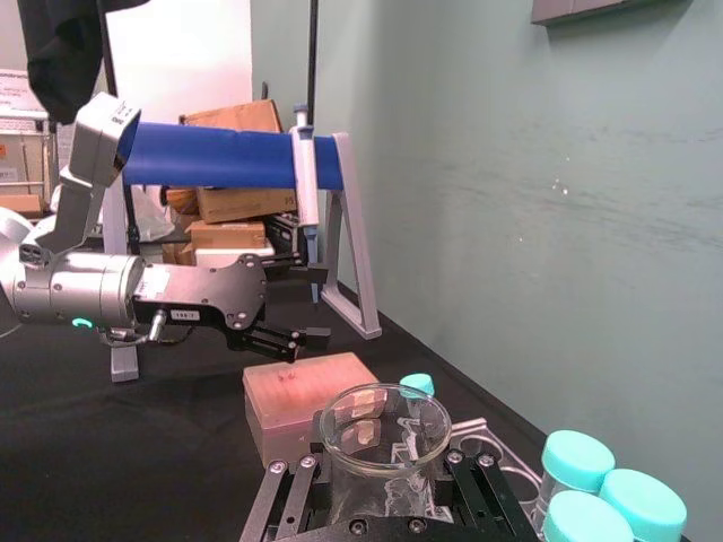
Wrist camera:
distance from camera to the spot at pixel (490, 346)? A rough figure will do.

102 cm

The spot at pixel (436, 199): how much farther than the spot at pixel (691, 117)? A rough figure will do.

53 cm

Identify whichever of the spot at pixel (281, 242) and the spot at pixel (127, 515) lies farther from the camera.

the spot at pixel (281, 242)

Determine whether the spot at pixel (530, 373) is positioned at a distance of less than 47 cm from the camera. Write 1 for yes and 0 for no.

0

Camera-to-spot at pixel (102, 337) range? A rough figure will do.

36 cm

